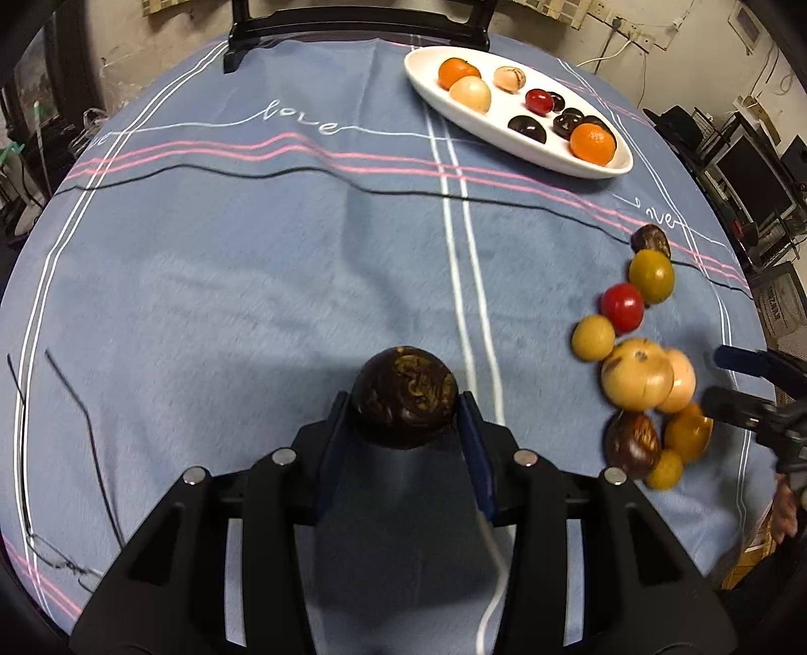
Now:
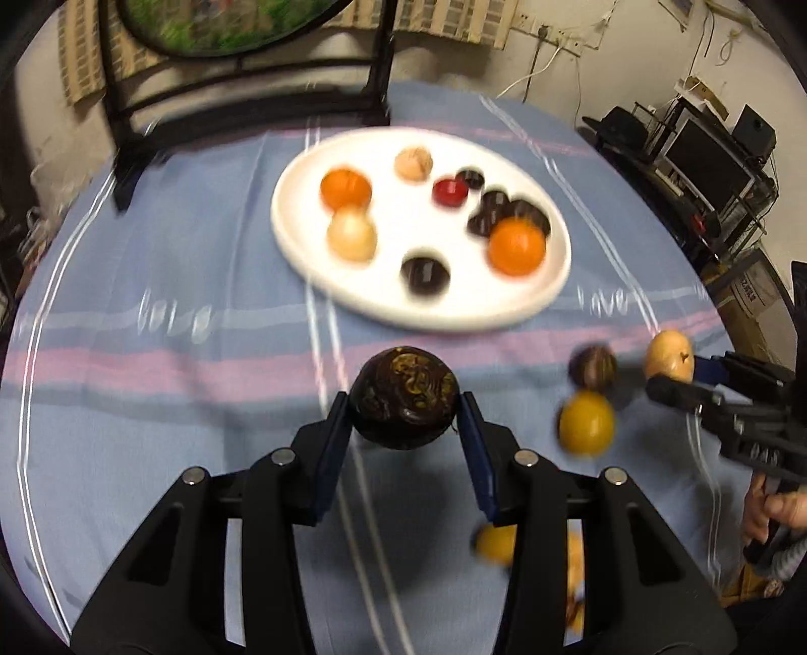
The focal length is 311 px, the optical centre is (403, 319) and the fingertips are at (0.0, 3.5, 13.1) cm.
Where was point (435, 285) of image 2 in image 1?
[537, 135]
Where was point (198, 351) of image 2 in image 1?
[326, 141]
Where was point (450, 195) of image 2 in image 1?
[539, 102]
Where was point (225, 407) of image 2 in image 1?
[350, 177]
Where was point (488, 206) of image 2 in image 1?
[569, 115]
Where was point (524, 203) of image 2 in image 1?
[597, 119]
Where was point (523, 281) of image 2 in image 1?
[596, 165]
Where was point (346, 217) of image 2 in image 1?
[472, 78]
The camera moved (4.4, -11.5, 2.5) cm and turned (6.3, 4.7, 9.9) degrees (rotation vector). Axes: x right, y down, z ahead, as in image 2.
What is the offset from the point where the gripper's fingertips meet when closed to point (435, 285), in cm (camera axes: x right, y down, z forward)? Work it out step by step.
Same point in image 1: (537, 135)
Lens distortion: too large to triangulate
Estimated depth ≈ 19.8 cm
Right of the camera = (x - centre x) · depth / focal length = (435 - 403) · 19.8 / 311 = 2.0 cm
Down from the camera = (y - centre y) · depth / focal length = (285 - 319) · 19.8 / 311 = -2.2 cm
Offset = (right, down, depth) - fingertips = (2.0, -2.2, 19.8) - (0.0, 3.5, 13.1) = (2.0, -5.7, 6.7) cm
Between the fingers? no
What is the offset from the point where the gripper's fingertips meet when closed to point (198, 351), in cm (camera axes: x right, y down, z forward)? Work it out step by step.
Same point in image 1: (326, 141)
Lens distortion: too large to triangulate
Estimated depth ≈ 17.3 cm
Right of the camera ≈ -13.6 cm
Down from the camera ≈ 2.1 cm
Offset = (right, down, depth) - fingertips = (-13.6, 2.1, 17.3) - (0.0, 3.5, 13.1) = (-13.6, -1.4, 4.2) cm
Between the fingers? no
